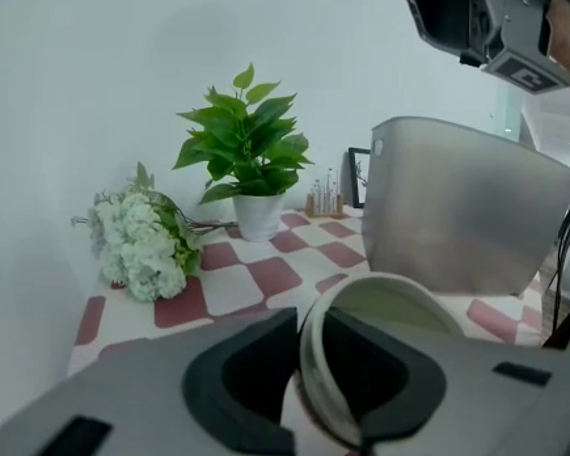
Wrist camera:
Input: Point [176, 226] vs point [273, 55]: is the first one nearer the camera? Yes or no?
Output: Yes.
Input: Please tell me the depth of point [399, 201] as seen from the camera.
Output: Around 22.0 cm.
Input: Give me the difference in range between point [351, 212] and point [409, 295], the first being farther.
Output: Point [351, 212] is 41.6 cm farther back.
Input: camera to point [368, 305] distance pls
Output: I'd say 12.3 cm.
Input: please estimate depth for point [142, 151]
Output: 39.5 cm.
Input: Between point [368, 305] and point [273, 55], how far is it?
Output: ~57.0 cm
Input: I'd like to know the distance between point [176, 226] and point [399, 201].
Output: Somewhere around 33.2 cm.
